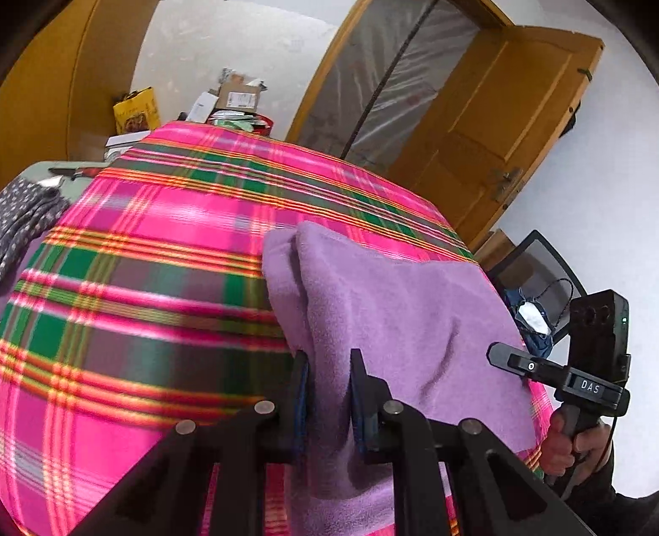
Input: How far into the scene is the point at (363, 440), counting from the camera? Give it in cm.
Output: The point at (363, 440) sits about 6 cm away.
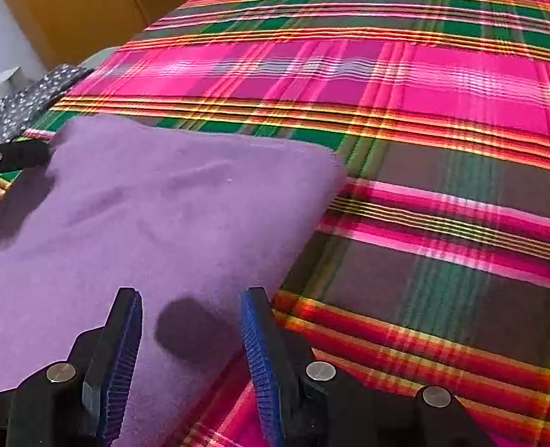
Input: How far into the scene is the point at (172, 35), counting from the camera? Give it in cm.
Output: The point at (172, 35) sits about 45 cm away.
